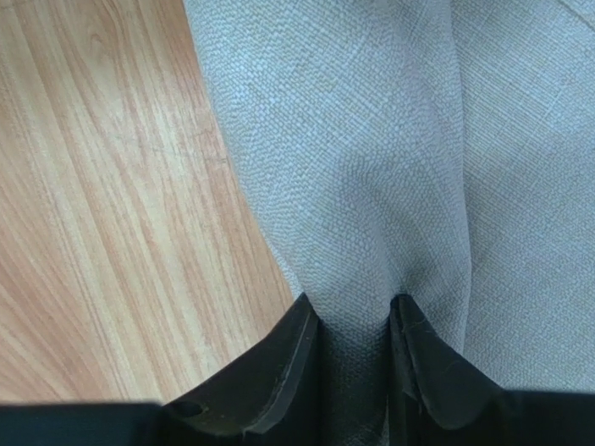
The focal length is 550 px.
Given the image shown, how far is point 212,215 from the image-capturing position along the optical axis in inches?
6.21

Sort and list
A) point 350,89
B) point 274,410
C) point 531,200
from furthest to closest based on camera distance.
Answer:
point 531,200 → point 350,89 → point 274,410

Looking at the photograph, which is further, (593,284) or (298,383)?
(593,284)

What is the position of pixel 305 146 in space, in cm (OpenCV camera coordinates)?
(0.2, -1.7, 12.4)

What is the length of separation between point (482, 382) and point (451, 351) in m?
0.01

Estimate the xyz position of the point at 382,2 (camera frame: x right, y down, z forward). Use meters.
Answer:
(0.020, -0.051, 0.128)

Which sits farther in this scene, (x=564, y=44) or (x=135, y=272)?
(x=135, y=272)

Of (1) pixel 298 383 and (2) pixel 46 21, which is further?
(2) pixel 46 21

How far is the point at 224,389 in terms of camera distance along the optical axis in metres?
0.08

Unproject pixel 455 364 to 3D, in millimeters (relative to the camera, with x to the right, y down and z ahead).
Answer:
(27, 24, 91)

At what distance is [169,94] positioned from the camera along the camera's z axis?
156 mm

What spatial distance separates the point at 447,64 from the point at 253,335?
0.304 ft

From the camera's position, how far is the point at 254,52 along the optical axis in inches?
4.87

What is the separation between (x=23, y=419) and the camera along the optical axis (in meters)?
0.04

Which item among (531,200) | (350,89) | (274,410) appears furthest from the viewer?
(531,200)

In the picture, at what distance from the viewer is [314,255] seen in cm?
12.5

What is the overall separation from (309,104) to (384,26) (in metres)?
0.03

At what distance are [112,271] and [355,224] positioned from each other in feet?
0.25

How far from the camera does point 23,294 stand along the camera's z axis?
0.17 meters

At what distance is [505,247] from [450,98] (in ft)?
0.14

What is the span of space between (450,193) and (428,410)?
77mm

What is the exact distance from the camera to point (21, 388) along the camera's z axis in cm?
16.9

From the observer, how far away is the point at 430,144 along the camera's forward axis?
131 millimetres
